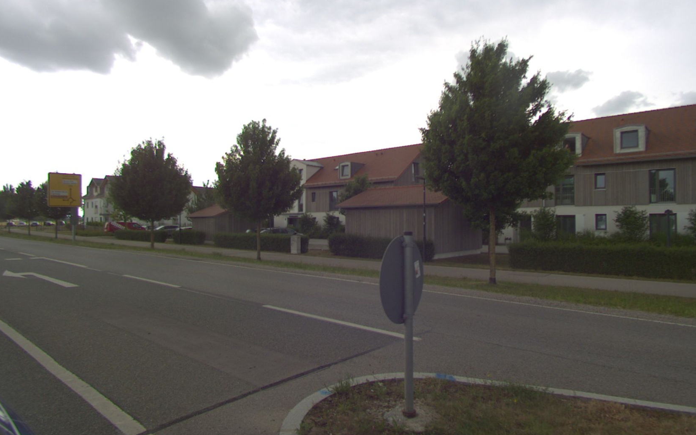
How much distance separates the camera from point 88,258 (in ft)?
52.8

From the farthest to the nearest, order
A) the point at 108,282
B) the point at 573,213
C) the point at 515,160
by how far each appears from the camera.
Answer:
the point at 573,213, the point at 515,160, the point at 108,282

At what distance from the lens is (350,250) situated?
24.3 metres

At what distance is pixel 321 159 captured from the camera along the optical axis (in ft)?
179

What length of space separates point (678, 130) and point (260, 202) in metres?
28.1

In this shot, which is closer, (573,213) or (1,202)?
(573,213)

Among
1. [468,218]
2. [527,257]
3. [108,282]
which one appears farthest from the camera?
[468,218]

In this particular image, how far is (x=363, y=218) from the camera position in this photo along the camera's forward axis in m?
24.9

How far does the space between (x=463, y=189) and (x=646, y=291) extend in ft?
17.7

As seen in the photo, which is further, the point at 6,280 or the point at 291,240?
the point at 291,240

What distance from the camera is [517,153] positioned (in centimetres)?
1110

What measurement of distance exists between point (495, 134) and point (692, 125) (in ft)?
82.9

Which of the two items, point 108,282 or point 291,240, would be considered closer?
point 108,282

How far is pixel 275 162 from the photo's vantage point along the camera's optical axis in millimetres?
20336

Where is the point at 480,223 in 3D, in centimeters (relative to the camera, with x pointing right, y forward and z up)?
(668, 2129, -28)

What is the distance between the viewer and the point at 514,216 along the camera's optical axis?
2280 cm

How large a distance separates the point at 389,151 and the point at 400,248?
26.7 m

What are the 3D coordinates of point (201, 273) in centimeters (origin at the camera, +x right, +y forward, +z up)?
(-399, 1145, -148)

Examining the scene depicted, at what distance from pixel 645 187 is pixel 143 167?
109ft

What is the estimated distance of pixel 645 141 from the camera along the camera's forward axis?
2841 cm

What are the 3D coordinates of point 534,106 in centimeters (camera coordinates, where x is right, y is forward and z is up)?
(548, 1237, 317)

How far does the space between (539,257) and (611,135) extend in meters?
19.6

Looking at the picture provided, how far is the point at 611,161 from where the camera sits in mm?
29505
